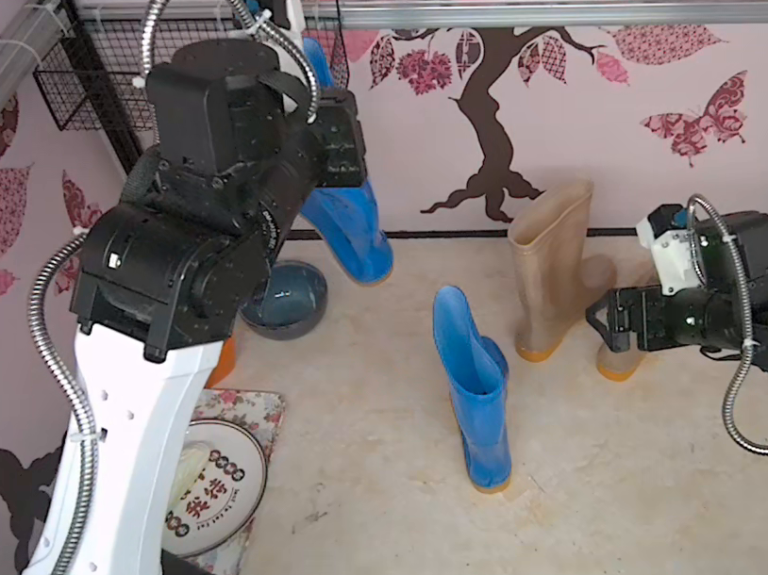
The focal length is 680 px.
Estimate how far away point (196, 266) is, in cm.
36.8
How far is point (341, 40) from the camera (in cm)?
94.1
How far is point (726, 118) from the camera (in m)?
1.126
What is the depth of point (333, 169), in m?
0.510
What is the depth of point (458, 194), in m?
1.218
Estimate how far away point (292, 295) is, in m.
1.111
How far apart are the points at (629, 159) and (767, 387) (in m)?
0.755
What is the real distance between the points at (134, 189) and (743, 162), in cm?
104.1
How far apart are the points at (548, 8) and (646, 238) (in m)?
0.402
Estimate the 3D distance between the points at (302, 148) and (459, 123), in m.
0.675
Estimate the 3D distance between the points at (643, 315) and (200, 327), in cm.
43.5
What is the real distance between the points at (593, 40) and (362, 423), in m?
0.657
